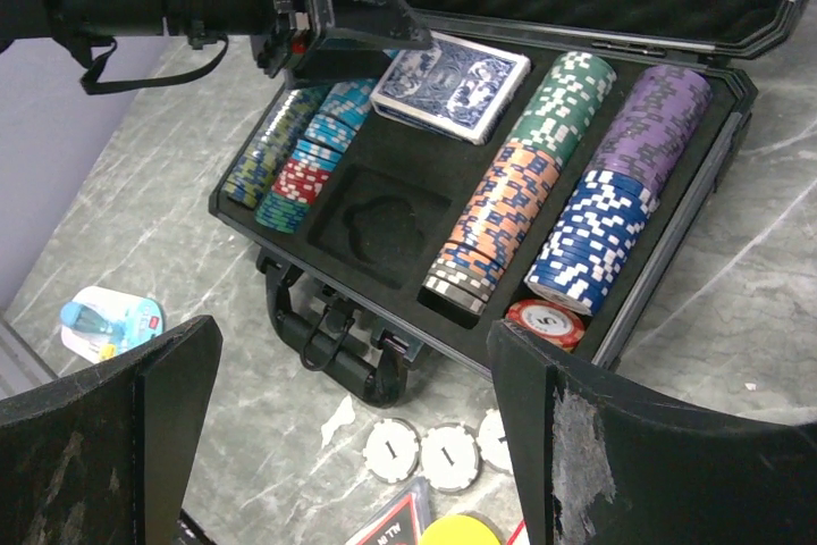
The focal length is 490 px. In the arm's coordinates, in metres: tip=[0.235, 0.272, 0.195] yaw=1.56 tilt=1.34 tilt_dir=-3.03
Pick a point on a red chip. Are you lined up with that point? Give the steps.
Red chip: pixel (546, 321)
Where the gripper would land, going straight down: (502, 418)
Error right in the picture ≈ 0.040 m
Error up in the picture ≈ 0.040 m
Picture right, in the arm's axes = (cos(yaw), sin(yaw)) = (cos(1.56), sin(1.56)) = (0.011, 1.000)
Picture up, in the arm's axes = (-sin(yaw), cos(yaw)) = (-1.000, 0.011)
Move = error right * picture right + error up * picture up = 0.040 * (0.011, 1.000) + 0.040 * (-1.000, 0.011) = (-0.040, 0.040) m
Target = tip + move = (0.235, 0.272) + (-0.040, 0.040) = (0.195, 0.312) m
Distance to move = sqrt((-0.040)^2 + 0.040^2) = 0.057 m
Lined up (within 0.02 m)? 0.057 >= 0.02, so no
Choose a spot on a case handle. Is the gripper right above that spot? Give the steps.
Case handle: pixel (336, 341)
Where the gripper would land, going straight down: (502, 418)
Error right in the picture ≈ -0.107 m
Error up in the picture ≈ 0.058 m
Picture right, in the arm's axes = (cos(yaw), sin(yaw)) = (cos(1.56), sin(1.56)) = (0.011, 1.000)
Picture up, in the arm's axes = (-sin(yaw), cos(yaw)) = (-1.000, 0.011)
Move = error right * picture right + error up * picture up = -0.107 * (0.011, 1.000) + 0.058 * (-1.000, 0.011) = (-0.059, -0.106) m
Target = tip + move = (0.235, 0.272) + (-0.059, -0.106) = (0.176, 0.166) m
Distance to move = sqrt((-0.059)^2 + (-0.106)^2) = 0.121 m
Lined up (within 0.02 m)? 0.121 >= 0.02, so no
